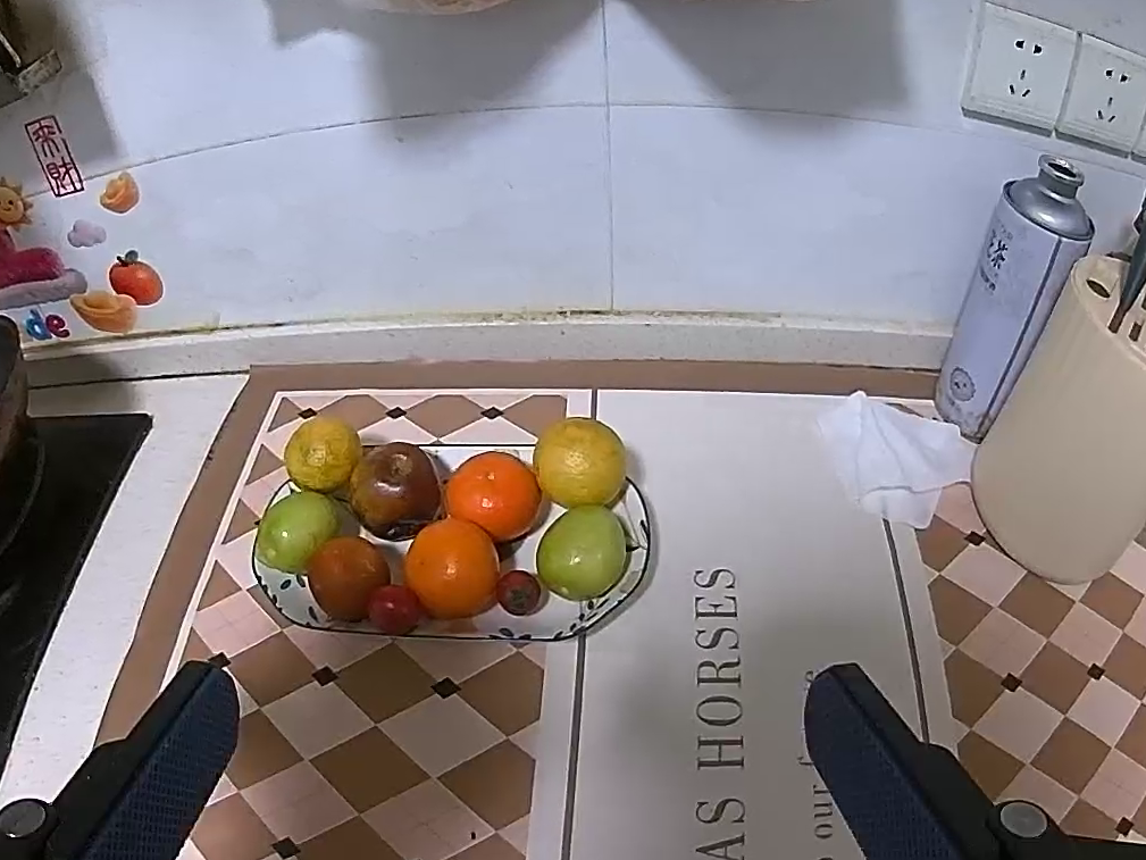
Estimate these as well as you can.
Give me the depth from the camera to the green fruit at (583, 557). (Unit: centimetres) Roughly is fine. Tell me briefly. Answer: Roughly 42 cm from the viewpoint.
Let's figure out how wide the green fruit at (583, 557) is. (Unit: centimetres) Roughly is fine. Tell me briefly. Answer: Around 5 cm, I'd say.
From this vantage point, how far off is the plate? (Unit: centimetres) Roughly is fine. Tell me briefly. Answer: 43 cm or so.
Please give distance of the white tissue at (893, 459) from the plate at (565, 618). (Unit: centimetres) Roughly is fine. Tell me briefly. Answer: About 28 cm.
